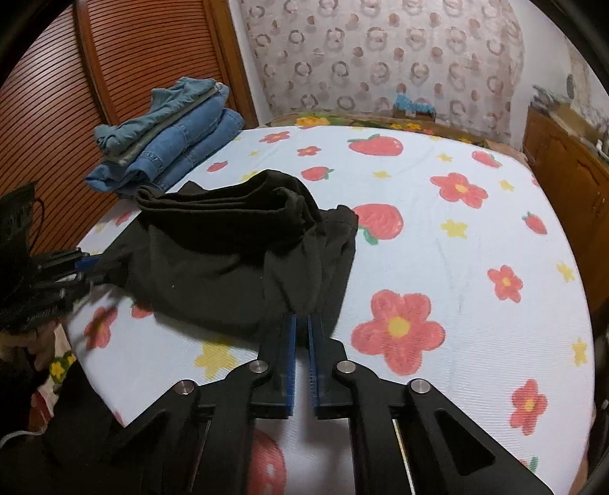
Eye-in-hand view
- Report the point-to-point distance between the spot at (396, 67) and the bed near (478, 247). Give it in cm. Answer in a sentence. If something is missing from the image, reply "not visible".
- A straight line from the spot at (396, 67) to the bed near (478, 247) would be 191.4 cm long.
